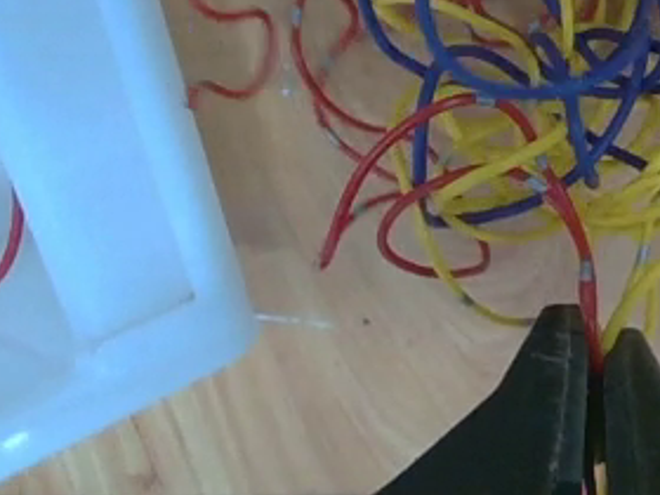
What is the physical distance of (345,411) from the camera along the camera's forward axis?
23.7 cm

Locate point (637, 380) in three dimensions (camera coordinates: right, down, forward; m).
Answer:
(0.034, 0.015, 0.110)

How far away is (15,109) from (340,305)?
0.081 metres

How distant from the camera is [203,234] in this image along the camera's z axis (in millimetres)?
184

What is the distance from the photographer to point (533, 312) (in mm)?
208

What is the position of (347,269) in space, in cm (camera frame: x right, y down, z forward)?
(0.4, 0.5, 21.7)

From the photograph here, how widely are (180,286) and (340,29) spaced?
0.175 feet

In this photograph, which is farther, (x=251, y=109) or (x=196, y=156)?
(x=251, y=109)

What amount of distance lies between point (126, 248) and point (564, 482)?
0.110 metres

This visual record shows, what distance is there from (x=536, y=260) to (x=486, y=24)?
52mm

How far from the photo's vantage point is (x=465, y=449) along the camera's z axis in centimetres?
9.3

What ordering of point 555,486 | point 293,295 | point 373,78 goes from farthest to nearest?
1. point 293,295
2. point 373,78
3. point 555,486

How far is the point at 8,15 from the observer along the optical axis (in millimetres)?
161

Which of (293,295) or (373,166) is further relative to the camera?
(293,295)

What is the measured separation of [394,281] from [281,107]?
0.042m

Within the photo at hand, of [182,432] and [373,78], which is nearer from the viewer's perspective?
[373,78]

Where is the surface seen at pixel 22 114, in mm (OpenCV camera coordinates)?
(-44, -20, 167)

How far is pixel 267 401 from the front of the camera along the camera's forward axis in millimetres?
243

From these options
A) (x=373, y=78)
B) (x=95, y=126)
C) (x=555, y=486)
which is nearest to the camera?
(x=555, y=486)

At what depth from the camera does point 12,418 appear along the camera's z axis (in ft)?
0.590

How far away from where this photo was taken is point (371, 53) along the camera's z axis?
19.1 cm

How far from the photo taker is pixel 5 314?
20.6 cm
